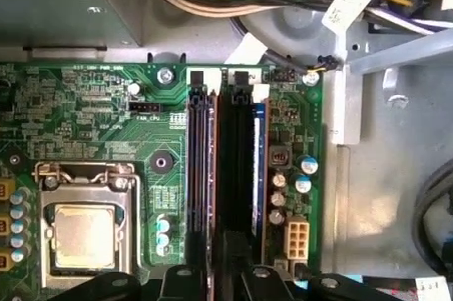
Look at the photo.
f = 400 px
Prompt: What is the true 3D distance from the square silver processor chip at (84,227) to the green motherboard at (28,179)?
Response: 3.8 cm.

Prompt: how wide would u say the square silver processor chip at (84,227) is
Response: 3.1 cm.

Prompt: distance from camera to the square silver processor chip at (84,227)?
Response: 19.8 cm.

